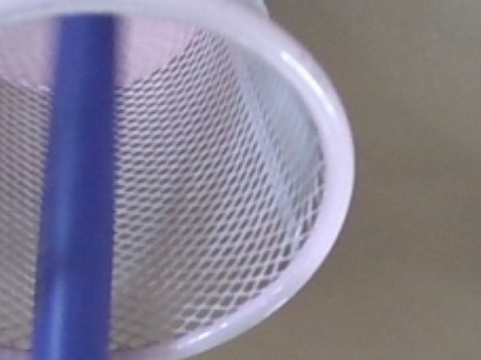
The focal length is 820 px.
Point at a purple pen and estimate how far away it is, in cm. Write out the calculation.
Pixel: (74, 232)
Edges: (39, 241), (113, 246)
Span in pixels = sqrt((113 - 39)**2 + (246 - 241)**2) = 74 px
Physical span ~ 1.3 cm
Depth = focal length * physical span / span in pixels = 820 * 1.3 / 74 = 14.4 cm
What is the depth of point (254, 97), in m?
0.182
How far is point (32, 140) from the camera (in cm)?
20.8
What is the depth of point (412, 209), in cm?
28.7
